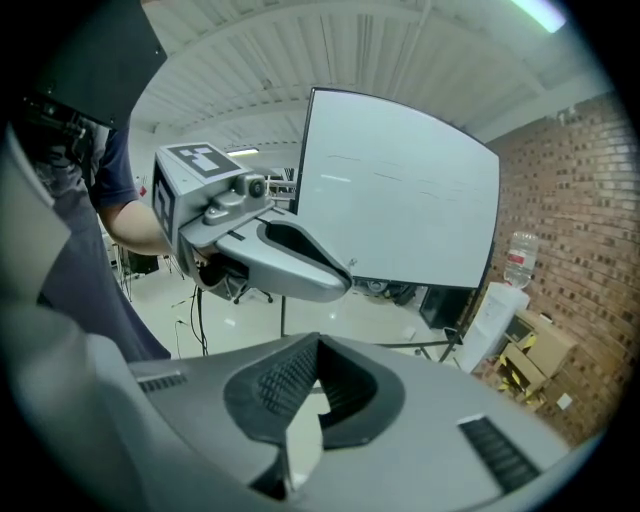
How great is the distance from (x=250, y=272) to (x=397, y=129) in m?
0.837

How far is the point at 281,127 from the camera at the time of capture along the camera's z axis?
104.76 inches

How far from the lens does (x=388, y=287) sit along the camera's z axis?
7.369 feet

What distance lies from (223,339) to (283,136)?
4140 mm

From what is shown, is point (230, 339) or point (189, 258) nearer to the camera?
point (189, 258)

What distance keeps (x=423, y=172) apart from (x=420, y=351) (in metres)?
1.522

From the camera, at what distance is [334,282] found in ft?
0.353

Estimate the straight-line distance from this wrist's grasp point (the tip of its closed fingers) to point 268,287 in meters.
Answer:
0.041

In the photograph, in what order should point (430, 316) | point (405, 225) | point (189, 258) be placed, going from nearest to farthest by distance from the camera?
point (189, 258) < point (405, 225) < point (430, 316)

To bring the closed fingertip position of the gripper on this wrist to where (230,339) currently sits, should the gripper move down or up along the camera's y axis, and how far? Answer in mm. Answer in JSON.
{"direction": "down", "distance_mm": 736}

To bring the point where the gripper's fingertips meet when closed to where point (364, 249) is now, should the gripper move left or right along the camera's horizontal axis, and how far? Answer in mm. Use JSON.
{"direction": "right", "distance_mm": 218}

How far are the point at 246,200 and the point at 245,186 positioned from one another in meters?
0.013

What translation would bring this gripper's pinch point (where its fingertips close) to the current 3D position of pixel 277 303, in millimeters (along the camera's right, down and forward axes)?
(-504, 573, 1692)

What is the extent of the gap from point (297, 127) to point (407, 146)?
10.446ft

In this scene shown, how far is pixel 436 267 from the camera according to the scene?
0.673m

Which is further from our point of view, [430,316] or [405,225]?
[430,316]

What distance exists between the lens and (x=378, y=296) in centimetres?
226.7

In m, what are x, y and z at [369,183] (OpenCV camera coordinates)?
(0.223, -0.305, 0.602)

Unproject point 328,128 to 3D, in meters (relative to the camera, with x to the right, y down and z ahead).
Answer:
(0.045, -0.552, 0.552)

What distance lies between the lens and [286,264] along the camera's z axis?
0.340ft

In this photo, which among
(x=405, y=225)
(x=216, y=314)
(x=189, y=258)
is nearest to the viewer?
(x=189, y=258)

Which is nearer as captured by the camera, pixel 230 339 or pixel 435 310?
pixel 230 339

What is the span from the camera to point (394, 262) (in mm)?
677

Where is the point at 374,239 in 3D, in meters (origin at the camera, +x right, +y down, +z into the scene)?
(0.255, -0.064, 0.658)

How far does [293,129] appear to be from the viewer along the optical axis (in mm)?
2743

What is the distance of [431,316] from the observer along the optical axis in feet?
5.075

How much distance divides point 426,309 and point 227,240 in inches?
91.76
